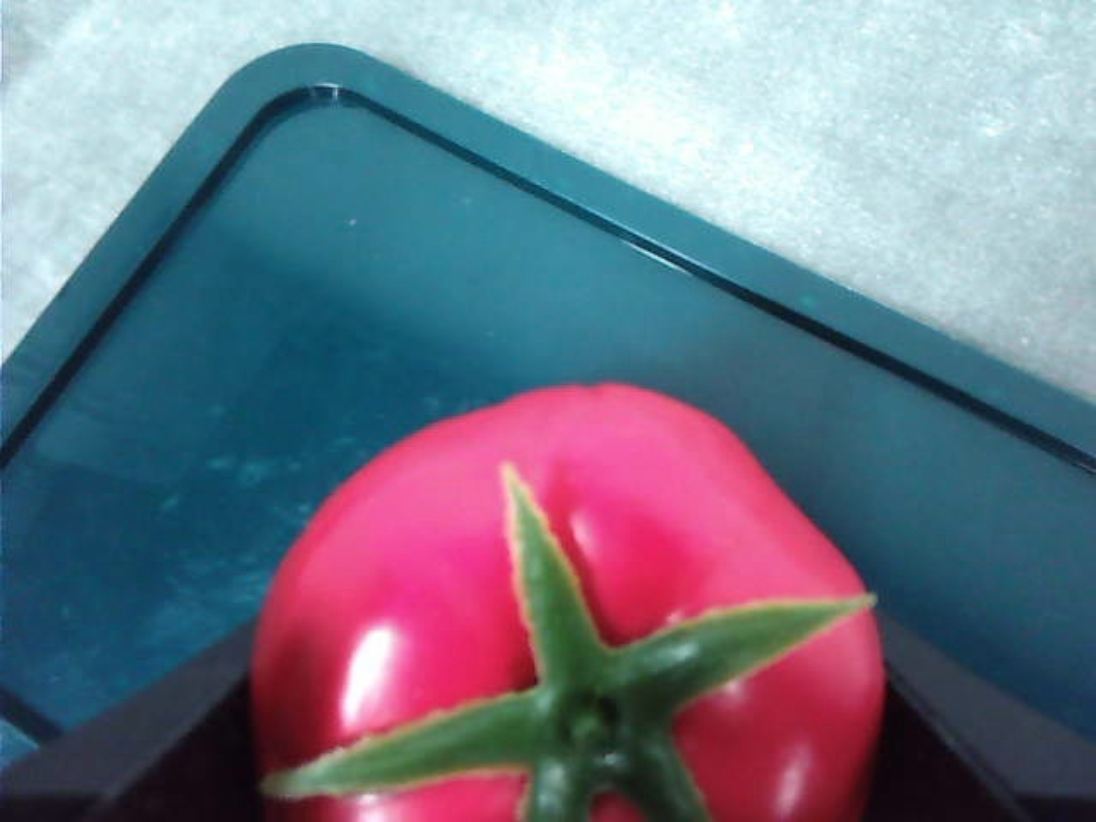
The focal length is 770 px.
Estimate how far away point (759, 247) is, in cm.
16.0
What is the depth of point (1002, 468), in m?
0.15
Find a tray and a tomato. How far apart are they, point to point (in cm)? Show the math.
Tray: at (355, 261), depth ≈ 16.5 cm
Tomato: at (405, 620), depth ≈ 8.1 cm
Difference across the image ≈ 6.1 cm
Depth difference = 16.5 - 8.1 = 8.4 cm
Total distance = √(difference across the image² + depth difference²) = √(6.1² + 8.4²) = 10.4 cm
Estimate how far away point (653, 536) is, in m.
0.09
